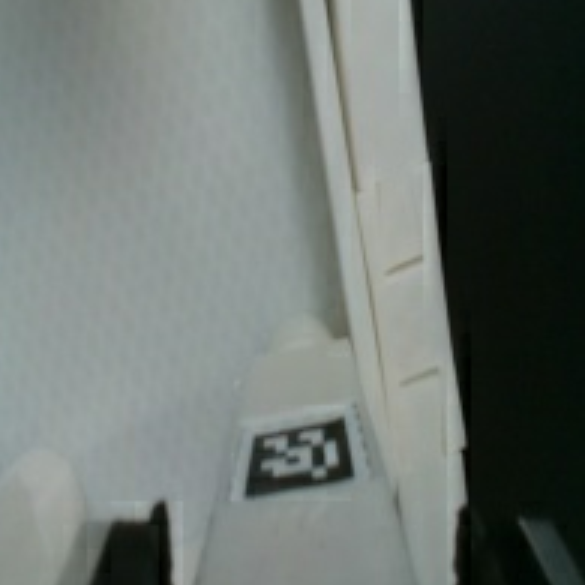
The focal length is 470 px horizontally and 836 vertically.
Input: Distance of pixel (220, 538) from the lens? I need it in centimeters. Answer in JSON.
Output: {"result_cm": 7.4}
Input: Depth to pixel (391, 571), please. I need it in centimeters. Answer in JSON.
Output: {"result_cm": 6.4}
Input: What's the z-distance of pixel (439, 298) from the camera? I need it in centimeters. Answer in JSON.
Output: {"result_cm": 14.2}
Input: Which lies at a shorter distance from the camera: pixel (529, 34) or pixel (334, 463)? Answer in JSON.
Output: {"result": "pixel (334, 463)"}
